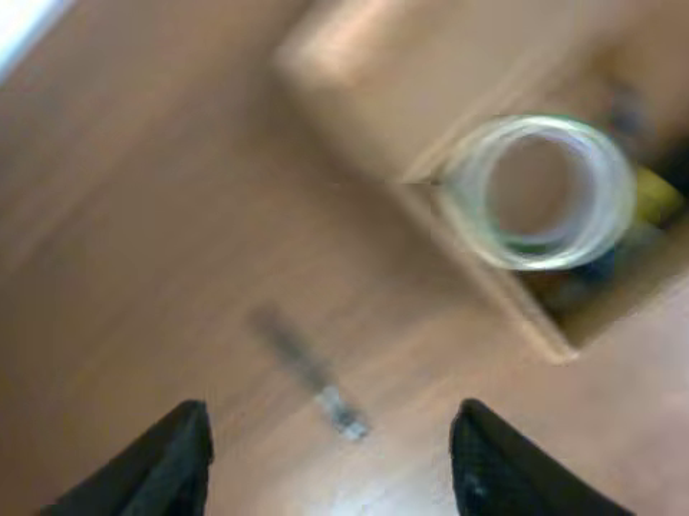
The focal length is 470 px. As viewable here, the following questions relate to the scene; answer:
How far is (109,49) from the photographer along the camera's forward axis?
0.418m

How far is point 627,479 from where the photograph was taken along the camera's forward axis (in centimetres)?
35.5

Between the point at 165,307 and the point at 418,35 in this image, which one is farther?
the point at 165,307

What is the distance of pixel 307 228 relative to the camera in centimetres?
39.2

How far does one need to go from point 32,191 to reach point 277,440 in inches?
13.31

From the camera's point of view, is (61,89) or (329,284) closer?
(329,284)

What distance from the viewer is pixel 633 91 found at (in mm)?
330

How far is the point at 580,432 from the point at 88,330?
0.447m

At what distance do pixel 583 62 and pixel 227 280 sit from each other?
328mm

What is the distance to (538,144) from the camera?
34.6 centimetres

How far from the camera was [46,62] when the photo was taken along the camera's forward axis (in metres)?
0.434

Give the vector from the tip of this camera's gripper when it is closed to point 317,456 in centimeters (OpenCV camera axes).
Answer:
(-2.1, 14.1, 31.3)

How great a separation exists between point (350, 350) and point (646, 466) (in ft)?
0.792

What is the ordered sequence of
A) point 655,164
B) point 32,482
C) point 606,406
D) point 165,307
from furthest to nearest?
point 32,482 > point 165,307 > point 606,406 > point 655,164

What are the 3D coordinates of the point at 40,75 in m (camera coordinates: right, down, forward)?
(-0.289, -0.174, 0.436)

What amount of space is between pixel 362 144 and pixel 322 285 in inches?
4.77

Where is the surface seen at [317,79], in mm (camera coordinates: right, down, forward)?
(-22, -145, 378)

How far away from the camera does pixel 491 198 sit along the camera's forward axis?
14.02 inches

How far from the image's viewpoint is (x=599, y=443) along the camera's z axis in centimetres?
35.7

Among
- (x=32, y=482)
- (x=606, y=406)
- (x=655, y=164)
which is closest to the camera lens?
(x=655, y=164)

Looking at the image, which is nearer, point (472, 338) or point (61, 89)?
point (472, 338)

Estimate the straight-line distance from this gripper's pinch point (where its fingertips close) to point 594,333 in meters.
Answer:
0.254

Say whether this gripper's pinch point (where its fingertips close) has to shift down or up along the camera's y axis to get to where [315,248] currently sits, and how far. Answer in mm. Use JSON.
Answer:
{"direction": "up", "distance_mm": 42}

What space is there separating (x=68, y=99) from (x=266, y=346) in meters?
0.297

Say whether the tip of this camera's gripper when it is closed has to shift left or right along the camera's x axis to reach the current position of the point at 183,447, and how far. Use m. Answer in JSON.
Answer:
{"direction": "left", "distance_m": 0.025}

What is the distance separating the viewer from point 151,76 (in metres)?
0.411

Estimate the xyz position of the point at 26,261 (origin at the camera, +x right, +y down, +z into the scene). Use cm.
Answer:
(-31.8, 0.4, 45.9)
